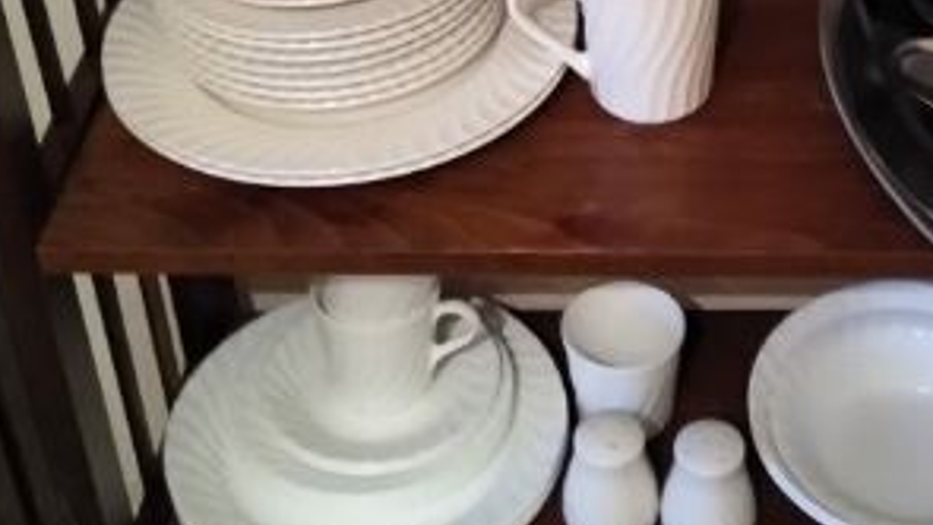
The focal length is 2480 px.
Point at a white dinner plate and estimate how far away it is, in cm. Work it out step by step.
Position in the image: (324, 137)
Edge pixels: (115, 112), (545, 99)
Size in the image = √((545 - 115)² + (112 - 99)²) = 430 px
Real size ≈ 24.9 cm
Depth = focal length · real size / size in the image = 2480 · 24.9 / 430 = 143.6 cm
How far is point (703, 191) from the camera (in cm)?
143.8
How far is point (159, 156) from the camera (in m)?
1.46
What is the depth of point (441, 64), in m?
1.44
